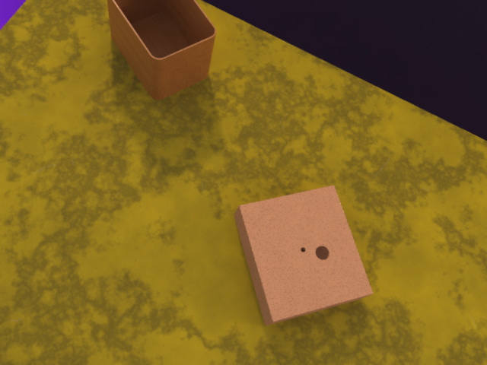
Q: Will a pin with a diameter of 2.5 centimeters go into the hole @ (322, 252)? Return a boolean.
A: False
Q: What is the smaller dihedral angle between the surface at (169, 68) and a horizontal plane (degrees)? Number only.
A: 90
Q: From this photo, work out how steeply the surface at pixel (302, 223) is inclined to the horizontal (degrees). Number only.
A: 0
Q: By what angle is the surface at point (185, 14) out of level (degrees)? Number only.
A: 90
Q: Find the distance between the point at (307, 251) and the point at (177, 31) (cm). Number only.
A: 31.8
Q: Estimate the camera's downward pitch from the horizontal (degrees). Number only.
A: 66
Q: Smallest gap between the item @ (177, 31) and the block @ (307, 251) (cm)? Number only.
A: 16.3
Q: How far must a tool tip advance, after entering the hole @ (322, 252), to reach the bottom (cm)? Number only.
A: 1.1
